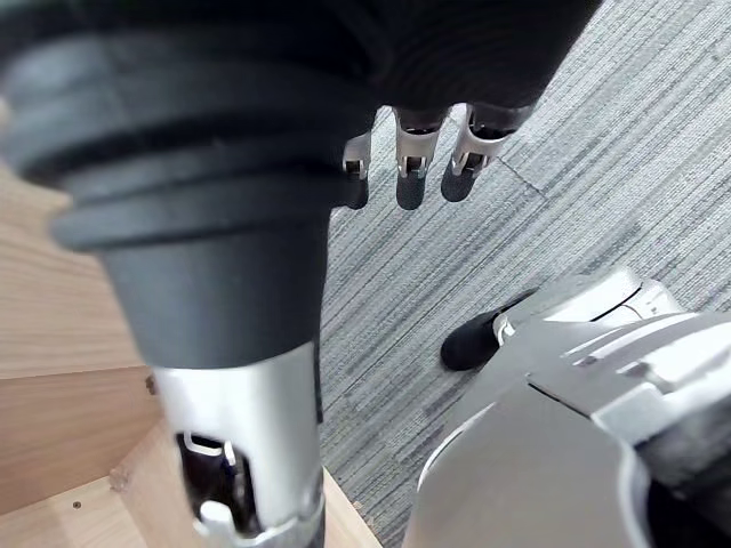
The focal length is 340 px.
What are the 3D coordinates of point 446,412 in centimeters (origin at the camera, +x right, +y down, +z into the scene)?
(15.0, 20.8, 57.1)

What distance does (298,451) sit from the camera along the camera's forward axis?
2.40 inches

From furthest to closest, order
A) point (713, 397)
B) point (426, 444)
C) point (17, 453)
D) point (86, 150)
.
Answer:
point (426, 444) → point (17, 453) → point (713, 397) → point (86, 150)

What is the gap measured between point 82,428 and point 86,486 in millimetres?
181

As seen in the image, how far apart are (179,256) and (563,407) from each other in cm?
12.9

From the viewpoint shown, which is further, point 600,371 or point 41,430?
point 41,430

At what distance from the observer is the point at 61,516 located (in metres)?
0.509

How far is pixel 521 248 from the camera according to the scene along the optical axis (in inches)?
21.87

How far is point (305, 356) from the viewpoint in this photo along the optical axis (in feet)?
0.203

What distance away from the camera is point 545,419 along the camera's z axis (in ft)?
0.387

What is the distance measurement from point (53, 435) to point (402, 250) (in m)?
0.575

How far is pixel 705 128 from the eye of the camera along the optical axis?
1.611 ft

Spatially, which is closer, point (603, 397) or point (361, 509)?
point (603, 397)

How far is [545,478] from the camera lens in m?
0.091

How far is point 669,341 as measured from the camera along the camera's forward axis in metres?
0.110

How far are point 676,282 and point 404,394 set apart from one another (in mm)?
435

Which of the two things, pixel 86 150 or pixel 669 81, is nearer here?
pixel 86 150

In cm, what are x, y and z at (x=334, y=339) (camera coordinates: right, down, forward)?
(-4.2, 9.8, 65.1)

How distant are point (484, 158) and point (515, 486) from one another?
13.4 cm

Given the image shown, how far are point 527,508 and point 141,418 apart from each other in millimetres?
646

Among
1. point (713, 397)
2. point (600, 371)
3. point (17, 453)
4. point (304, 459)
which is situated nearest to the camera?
point (304, 459)

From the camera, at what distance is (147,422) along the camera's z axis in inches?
23.29

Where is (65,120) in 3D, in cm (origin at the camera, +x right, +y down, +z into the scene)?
(-3.4, -2.0, 4.0)
